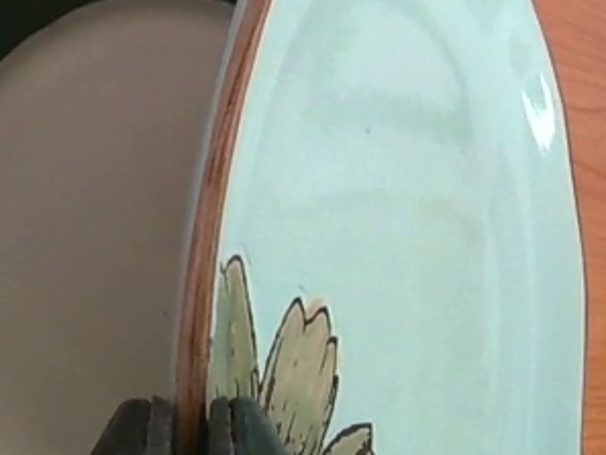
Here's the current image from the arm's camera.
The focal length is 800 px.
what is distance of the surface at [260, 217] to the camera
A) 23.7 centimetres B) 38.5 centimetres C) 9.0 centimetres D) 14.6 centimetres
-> D) 14.6 centimetres
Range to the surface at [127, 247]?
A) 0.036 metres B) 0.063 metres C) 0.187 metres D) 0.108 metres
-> C) 0.187 metres
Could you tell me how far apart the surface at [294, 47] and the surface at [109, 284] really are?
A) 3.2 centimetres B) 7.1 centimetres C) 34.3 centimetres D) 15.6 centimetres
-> B) 7.1 centimetres
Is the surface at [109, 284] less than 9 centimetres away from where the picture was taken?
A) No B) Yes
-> A) No
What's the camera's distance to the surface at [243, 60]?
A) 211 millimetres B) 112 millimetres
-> B) 112 millimetres
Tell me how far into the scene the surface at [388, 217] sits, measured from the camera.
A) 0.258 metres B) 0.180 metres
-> B) 0.180 metres
